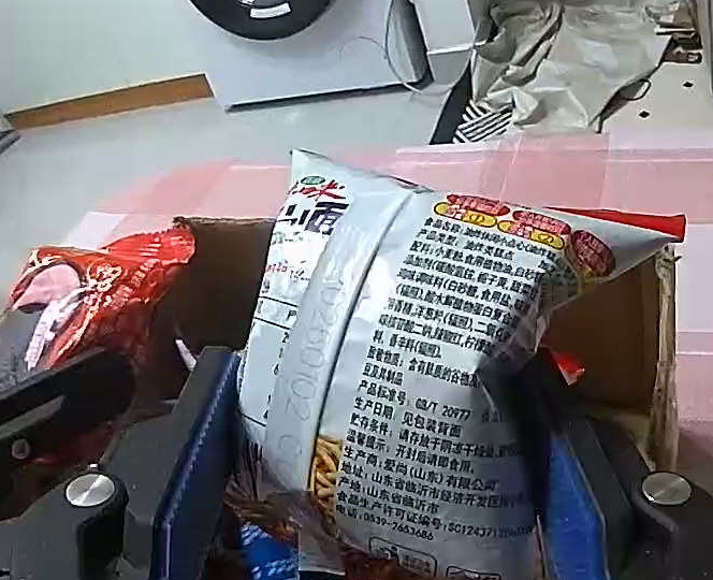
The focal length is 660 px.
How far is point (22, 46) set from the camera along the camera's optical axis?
2.40m

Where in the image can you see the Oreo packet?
(88, 288)

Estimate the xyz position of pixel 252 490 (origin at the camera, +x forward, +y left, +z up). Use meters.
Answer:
(0.116, 0.019, -0.037)

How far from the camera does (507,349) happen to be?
0.327ft

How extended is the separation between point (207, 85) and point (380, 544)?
2.37m

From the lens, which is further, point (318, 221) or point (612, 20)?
point (612, 20)

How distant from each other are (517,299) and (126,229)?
498mm

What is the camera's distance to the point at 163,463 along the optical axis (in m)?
0.09

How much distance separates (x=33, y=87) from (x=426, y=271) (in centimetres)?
296.4

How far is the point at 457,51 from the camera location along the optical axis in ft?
6.36

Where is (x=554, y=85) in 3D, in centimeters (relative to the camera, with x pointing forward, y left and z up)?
(163.8, -53.0, 53.6)

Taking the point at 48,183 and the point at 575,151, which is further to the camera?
the point at 48,183

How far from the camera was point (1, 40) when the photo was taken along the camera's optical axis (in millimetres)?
2410

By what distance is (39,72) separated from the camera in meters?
2.48

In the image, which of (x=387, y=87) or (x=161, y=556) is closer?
(x=161, y=556)

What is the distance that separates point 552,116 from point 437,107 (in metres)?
0.38

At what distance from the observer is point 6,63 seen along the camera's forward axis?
98.82 inches

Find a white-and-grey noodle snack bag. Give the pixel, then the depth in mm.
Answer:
[399,352], 103 mm

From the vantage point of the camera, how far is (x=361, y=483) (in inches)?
4.13
